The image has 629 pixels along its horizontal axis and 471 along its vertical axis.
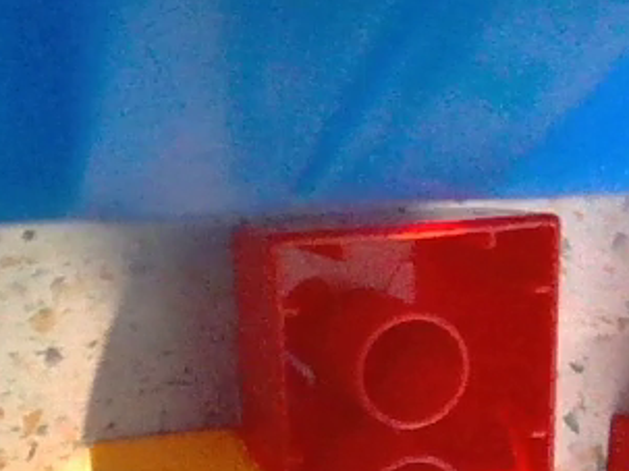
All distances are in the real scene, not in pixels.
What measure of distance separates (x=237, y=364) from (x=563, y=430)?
54 millimetres

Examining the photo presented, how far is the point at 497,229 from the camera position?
0.10m

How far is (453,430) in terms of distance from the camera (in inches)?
3.85

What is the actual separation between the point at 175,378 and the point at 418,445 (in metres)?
0.03

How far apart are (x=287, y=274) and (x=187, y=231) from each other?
0.01 meters

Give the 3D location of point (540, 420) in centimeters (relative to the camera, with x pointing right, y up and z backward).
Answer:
(2.6, -2.2, -9.7)

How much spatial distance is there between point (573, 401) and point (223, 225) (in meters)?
0.06

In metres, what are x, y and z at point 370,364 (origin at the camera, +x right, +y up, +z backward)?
(0.006, -0.015, -0.095)

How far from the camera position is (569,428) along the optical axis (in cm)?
12.7

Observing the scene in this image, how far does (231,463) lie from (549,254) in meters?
0.04

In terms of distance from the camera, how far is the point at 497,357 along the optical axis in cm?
9.9

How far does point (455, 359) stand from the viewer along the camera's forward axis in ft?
0.31

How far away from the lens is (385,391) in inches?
3.66

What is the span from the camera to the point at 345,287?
0.10m

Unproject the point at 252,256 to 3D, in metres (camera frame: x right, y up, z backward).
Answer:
(-0.007, -0.002, -0.095)

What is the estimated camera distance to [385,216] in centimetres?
11.0

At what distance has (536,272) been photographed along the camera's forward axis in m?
0.10

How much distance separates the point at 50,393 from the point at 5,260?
0.02 metres
